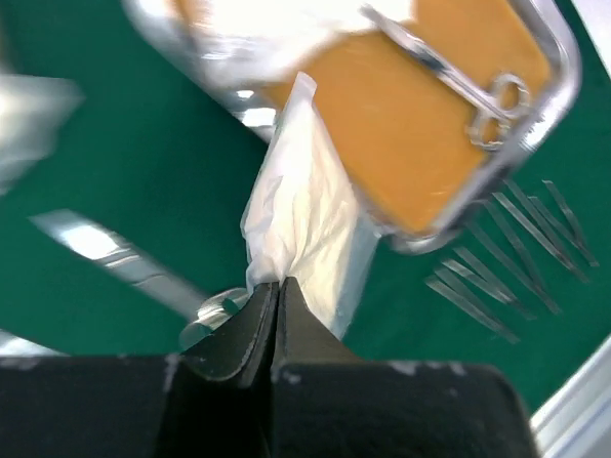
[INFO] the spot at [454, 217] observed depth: 28 centimetres
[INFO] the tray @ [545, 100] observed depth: 28 centimetres
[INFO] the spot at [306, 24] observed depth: 22 centimetres
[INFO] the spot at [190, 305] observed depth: 26 centimetres
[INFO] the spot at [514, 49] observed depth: 27 centimetres
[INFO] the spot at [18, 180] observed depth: 21 centimetres
